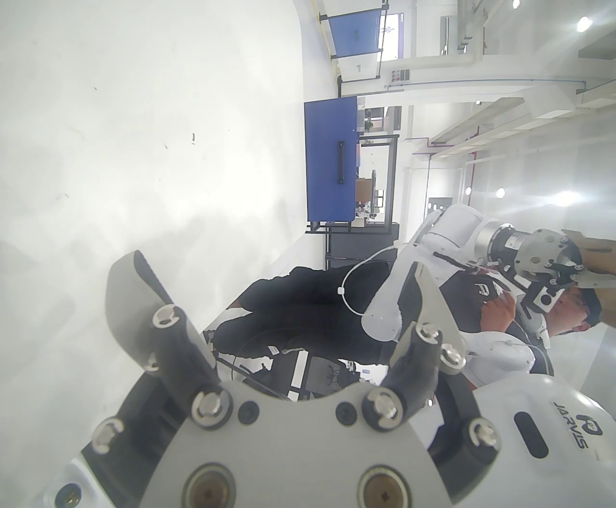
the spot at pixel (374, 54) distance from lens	4.6 m
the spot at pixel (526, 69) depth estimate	4.3 m
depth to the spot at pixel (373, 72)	5.2 m
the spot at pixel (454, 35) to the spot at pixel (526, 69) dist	1.7 m
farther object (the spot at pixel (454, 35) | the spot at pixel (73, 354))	the spot at pixel (454, 35)
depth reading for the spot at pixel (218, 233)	0.3 m
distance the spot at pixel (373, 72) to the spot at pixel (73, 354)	6.9 m
